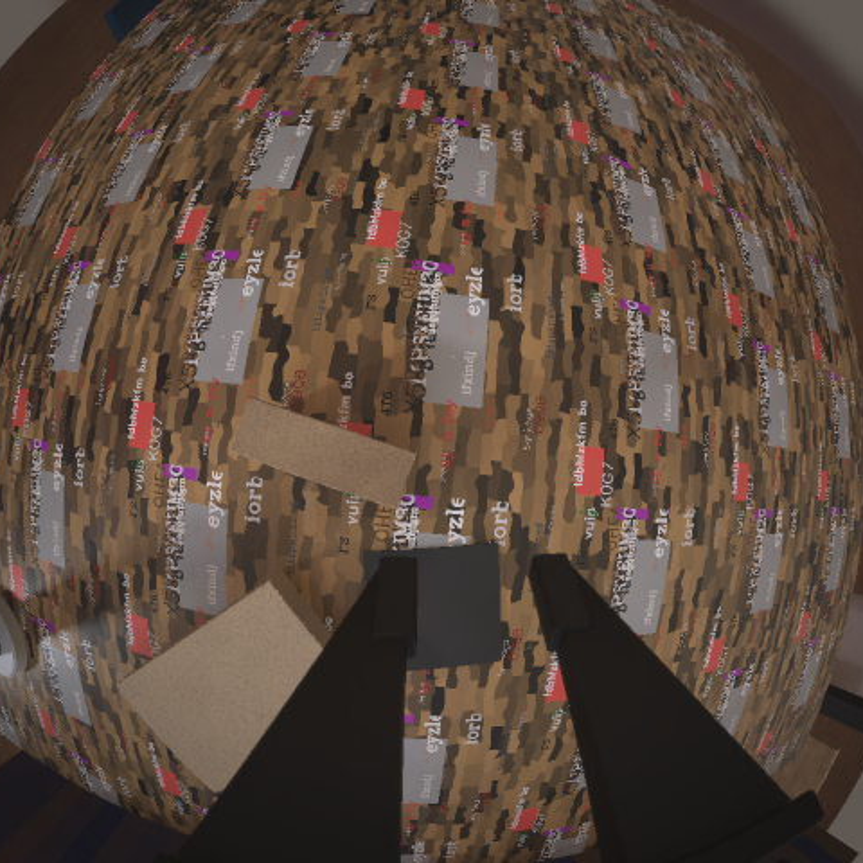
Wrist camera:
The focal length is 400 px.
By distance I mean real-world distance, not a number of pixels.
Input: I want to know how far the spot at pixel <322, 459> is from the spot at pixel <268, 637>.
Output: About 12 cm.
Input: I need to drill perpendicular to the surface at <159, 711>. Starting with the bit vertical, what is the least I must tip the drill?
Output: About 0 deg.
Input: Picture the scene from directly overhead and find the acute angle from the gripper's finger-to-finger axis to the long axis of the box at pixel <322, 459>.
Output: About 18 deg.
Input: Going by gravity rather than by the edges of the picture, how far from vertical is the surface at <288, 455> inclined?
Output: About 90 deg.
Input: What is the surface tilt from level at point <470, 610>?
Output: About 0 deg.
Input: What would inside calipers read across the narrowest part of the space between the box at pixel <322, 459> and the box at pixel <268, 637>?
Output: About 7 cm.
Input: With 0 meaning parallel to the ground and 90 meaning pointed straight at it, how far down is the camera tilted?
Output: About 83 deg.
